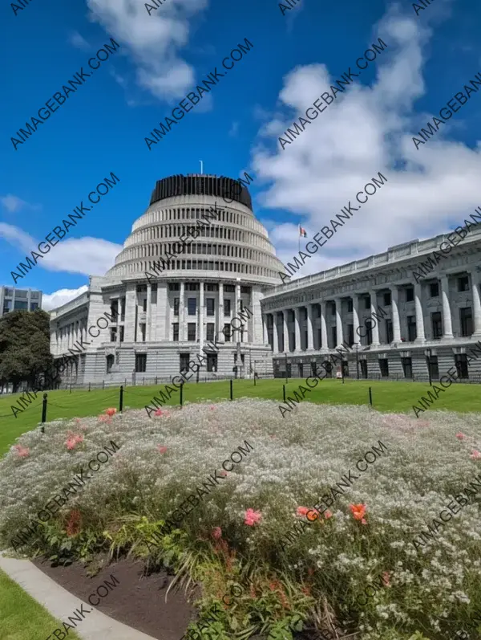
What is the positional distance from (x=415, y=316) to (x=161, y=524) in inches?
2120

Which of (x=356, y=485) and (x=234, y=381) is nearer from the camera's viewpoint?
(x=356, y=485)

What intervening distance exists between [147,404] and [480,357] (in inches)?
1445

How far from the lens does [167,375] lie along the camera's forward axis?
76.8 metres

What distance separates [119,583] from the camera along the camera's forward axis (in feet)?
25.5

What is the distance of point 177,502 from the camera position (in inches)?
354

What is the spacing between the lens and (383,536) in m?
6.69

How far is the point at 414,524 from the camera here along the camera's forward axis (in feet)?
22.4

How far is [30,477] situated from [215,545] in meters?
5.50

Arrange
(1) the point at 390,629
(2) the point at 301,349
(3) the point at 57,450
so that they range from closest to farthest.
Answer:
(1) the point at 390,629
(3) the point at 57,450
(2) the point at 301,349

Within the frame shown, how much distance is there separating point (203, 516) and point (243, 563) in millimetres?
1202

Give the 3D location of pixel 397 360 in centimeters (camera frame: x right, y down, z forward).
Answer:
(2044, 523, 5659)

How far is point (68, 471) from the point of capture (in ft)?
34.9

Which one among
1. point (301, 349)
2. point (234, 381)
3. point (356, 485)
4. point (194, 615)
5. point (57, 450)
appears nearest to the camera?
point (194, 615)

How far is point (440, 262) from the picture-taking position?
5278cm

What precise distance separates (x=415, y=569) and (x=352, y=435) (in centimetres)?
617

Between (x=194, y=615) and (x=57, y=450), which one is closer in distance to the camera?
(x=194, y=615)

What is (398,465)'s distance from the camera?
974cm

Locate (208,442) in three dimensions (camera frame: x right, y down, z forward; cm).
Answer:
(-91, 345, 1221)

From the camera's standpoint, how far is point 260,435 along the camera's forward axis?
13266mm

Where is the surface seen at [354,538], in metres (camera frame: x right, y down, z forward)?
(1.80, 3.43, 6.82)

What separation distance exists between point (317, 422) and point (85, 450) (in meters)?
7.19

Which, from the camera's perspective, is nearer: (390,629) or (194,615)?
(390,629)
